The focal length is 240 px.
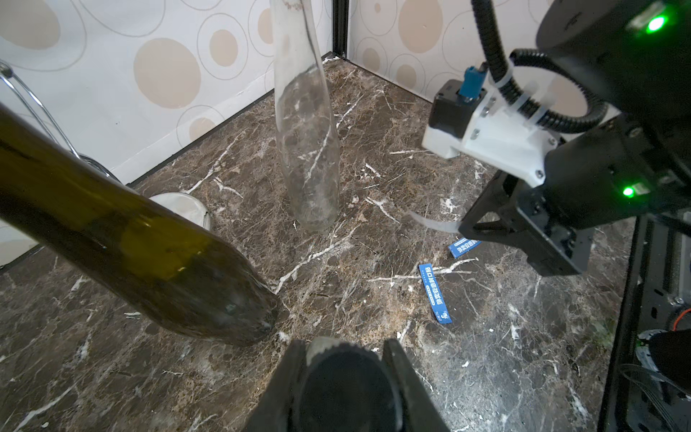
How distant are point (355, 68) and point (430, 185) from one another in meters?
0.362

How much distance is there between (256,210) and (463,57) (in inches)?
20.36

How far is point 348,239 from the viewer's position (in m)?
0.378

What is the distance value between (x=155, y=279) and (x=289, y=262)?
22.7 centimetres

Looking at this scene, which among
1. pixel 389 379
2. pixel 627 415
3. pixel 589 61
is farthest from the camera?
pixel 627 415

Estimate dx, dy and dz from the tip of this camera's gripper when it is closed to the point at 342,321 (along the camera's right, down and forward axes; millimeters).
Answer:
(-1, 82, 227)

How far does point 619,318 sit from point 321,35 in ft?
2.529

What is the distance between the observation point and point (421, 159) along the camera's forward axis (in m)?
0.463

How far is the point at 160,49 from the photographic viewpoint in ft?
1.266

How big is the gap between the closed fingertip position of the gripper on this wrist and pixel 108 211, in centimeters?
11.4

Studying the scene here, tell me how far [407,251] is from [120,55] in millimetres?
505

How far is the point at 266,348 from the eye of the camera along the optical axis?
30.4cm

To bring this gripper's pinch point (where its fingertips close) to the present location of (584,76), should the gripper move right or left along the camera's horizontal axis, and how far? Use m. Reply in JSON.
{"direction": "right", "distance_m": 0.106}

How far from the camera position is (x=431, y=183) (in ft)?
1.430

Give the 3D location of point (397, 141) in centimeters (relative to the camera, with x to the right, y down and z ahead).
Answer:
(11.0, -13.7, 48.4)

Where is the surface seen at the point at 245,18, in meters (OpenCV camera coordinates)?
(-0.185, -0.349, 0.461)

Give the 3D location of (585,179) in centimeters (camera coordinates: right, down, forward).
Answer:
(14.7, -2.0, 14.7)

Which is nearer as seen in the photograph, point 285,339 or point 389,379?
point 389,379

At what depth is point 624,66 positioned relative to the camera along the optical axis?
0.095 m

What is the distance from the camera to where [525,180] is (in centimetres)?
16.9

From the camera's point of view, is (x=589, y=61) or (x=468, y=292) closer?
(x=589, y=61)

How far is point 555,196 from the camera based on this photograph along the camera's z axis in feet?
0.532

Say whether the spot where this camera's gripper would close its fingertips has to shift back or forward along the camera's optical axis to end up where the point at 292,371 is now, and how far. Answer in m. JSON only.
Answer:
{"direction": "back", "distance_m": 0.020}

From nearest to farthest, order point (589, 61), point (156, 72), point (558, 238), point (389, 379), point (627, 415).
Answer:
point (389, 379)
point (589, 61)
point (558, 238)
point (627, 415)
point (156, 72)

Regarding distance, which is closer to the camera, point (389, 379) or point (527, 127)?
point (389, 379)

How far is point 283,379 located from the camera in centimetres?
7.2

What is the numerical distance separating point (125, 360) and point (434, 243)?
0.436m
